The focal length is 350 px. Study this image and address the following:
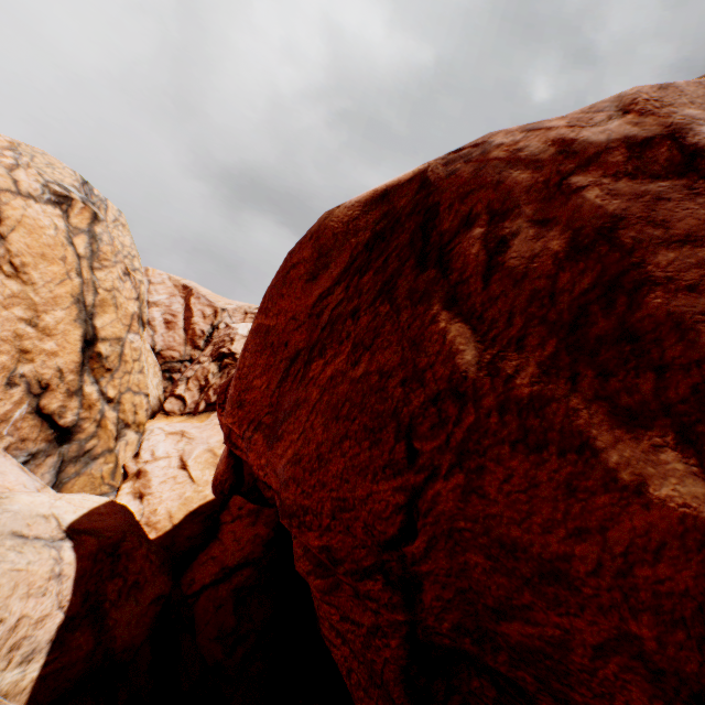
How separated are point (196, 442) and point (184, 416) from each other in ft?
14.8

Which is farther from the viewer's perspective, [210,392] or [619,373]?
[210,392]

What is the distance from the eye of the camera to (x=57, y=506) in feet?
23.5

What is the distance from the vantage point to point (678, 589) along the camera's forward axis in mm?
2832

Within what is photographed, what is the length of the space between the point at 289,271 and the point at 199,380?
26.9 metres

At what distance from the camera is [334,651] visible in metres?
6.59

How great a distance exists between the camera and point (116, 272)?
2222 cm

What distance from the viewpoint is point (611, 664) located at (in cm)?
311

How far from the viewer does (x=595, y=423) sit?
10.8 ft

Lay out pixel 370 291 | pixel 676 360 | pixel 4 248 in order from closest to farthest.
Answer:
pixel 676 360, pixel 370 291, pixel 4 248

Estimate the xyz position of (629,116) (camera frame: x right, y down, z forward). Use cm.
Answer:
(360, -307, 459)

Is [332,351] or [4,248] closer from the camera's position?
[332,351]

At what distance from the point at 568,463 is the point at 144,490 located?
81.0ft

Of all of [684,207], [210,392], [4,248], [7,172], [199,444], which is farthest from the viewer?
[210,392]

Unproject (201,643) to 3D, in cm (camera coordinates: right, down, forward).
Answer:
(-741, 1426, 1725)

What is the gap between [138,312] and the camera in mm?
25750

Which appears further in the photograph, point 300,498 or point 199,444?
point 199,444

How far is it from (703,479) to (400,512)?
2.93m

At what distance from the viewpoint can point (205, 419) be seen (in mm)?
26797

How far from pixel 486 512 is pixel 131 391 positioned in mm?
25191

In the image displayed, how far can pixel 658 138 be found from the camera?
4.22m

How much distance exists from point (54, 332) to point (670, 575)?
23.7 metres

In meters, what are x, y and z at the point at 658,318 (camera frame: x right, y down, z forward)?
(2.92, -0.32, 3.37)
